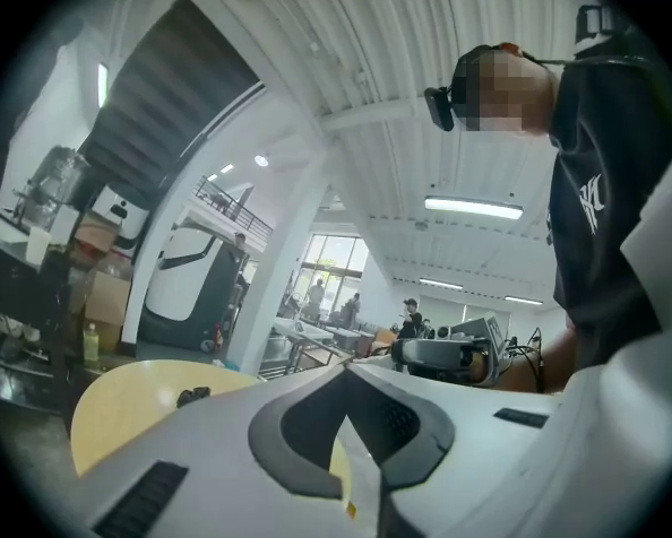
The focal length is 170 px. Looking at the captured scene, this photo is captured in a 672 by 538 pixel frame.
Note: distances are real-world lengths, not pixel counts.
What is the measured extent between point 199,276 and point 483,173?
296.1 centimetres

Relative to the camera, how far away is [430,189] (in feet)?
6.470

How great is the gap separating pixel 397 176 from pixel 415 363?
7.750ft

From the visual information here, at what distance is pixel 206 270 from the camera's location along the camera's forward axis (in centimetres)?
125.8

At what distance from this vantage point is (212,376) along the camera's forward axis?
0.419m

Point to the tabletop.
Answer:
[131, 407]

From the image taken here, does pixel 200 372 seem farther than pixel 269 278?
No

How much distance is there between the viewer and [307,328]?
1.866m

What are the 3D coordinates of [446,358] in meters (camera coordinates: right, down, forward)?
(0.114, 0.093, 0.145)

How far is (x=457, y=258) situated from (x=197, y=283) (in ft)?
14.033

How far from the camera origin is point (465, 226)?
7.557ft

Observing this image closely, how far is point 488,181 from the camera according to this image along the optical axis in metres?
1.449

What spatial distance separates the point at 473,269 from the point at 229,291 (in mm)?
4650

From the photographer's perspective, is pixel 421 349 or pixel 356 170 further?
pixel 356 170

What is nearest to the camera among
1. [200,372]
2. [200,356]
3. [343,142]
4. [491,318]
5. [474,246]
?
[491,318]

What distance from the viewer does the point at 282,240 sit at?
1.445m

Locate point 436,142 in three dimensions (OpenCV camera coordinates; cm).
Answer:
(99.4, -131.0, 138.2)

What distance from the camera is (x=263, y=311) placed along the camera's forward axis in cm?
131.5
